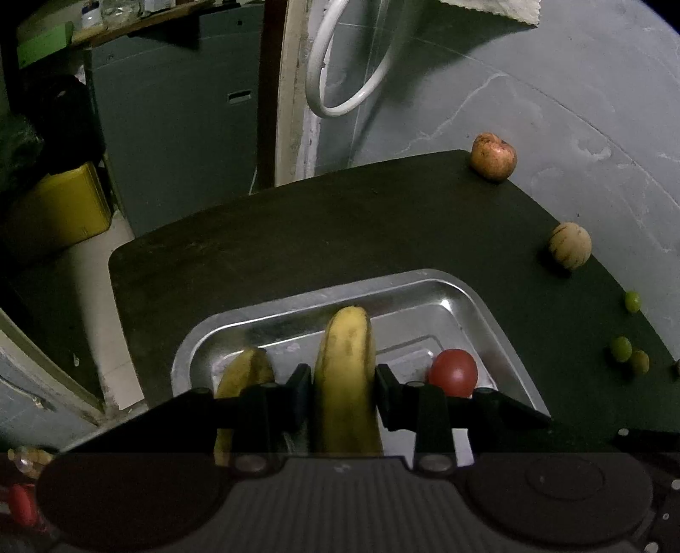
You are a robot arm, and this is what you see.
I want to know how far point <330, 270> is from the camera. I need it in centimetres. Format: JSON
Answer:
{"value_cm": 22.5}
point <467, 265> or point <95, 350> nearer to camera
Format: JSON
Answer:
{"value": "point <467, 265>"}
Straight-line distance, point <348, 284> to point <518, 406> in centimetres? Format: JSON
Answer:
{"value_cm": 13.2}
